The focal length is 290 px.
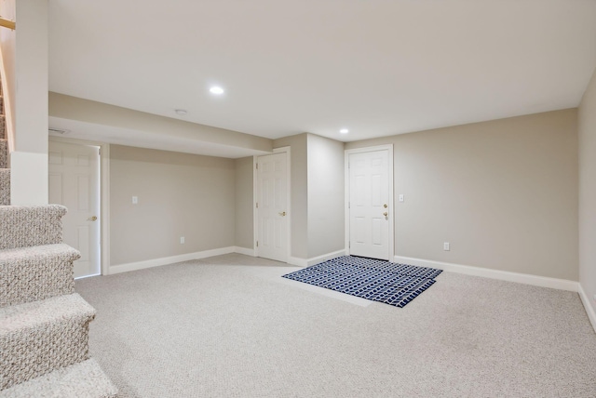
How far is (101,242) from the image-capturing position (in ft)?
14.2

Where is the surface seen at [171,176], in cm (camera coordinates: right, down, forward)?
(-223, -40, 515)

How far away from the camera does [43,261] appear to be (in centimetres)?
115

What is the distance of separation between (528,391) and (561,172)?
306cm

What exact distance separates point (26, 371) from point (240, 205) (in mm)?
5182

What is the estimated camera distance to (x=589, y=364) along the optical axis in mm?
2033

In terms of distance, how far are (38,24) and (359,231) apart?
4957 mm

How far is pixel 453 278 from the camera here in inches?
163

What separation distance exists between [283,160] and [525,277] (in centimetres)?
396

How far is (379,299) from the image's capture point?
326 centimetres

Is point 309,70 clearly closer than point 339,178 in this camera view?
Yes

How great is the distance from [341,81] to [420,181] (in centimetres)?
272

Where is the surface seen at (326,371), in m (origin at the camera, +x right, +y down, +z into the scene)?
(0.19, 1.18, 1.98)

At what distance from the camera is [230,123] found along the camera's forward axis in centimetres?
423

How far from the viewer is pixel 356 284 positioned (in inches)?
151

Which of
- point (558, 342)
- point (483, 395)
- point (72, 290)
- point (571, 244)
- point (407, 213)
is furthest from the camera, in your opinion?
point (407, 213)

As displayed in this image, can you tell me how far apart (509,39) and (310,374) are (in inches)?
107

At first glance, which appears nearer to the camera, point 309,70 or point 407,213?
point 309,70

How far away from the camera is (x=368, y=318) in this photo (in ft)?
9.21

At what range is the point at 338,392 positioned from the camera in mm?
1764

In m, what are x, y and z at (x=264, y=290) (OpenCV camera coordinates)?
(-0.43, 1.15, 3.65)

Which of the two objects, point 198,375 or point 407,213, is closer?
point 198,375

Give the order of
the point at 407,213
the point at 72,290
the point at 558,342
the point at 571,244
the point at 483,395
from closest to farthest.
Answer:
the point at 72,290 → the point at 483,395 → the point at 558,342 → the point at 571,244 → the point at 407,213
